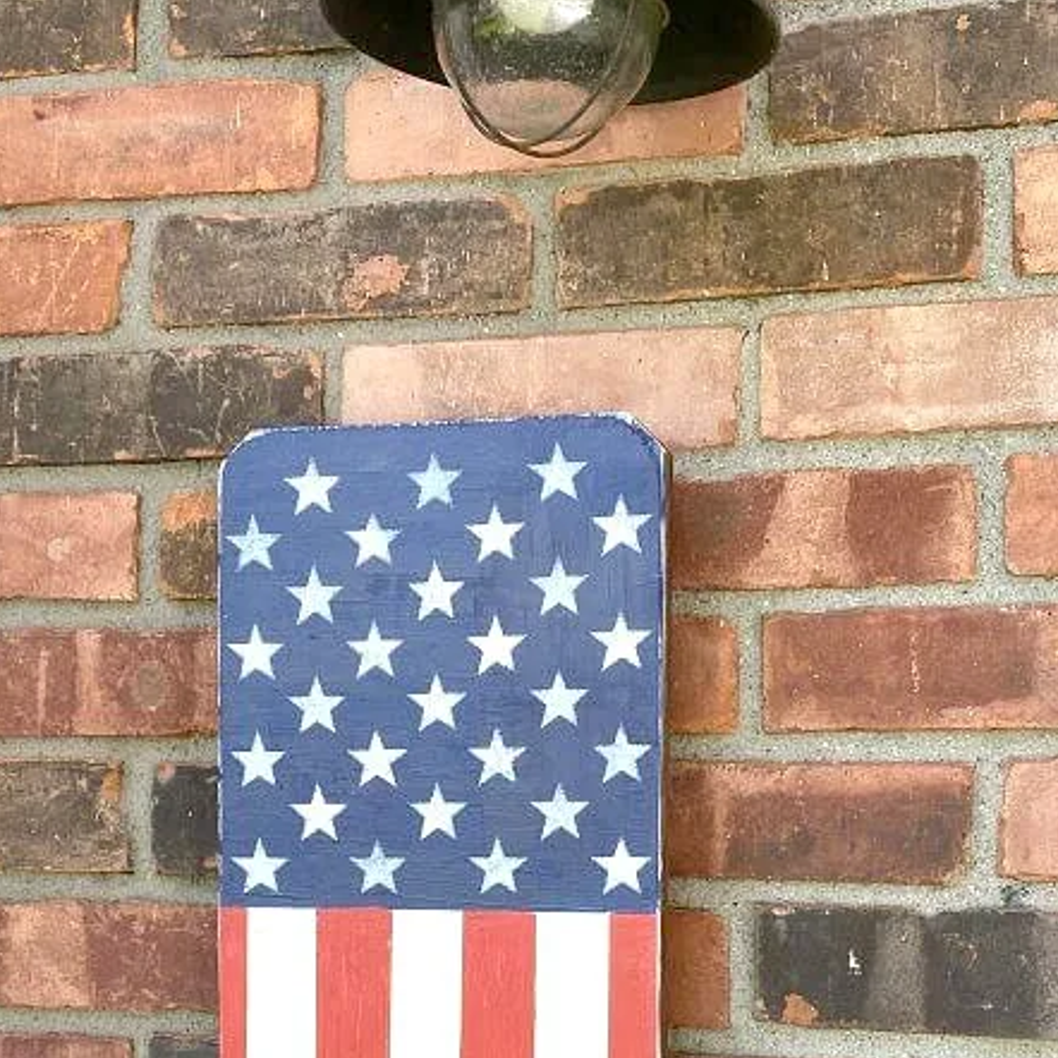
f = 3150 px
Now find how far the glass lamp cover @ 544,34 is from the dark brown brick @ 771,233.
Around 0.6 feet
How far from the camera would you say the spot at 913,286 is?
Around 4.9 feet
Farther one, the glass lamp cover or the spot at 17,987?
The spot at 17,987
What depth would a depth sensor at the camera report for the dark brown brick @ 771,233?
Around 4.9 feet
Would you say the spot at 1016,982 lies more than 2.9 feet from where the camera is? Return a boolean.
True
Range to the spot at 345,817?
Around 5.0 feet
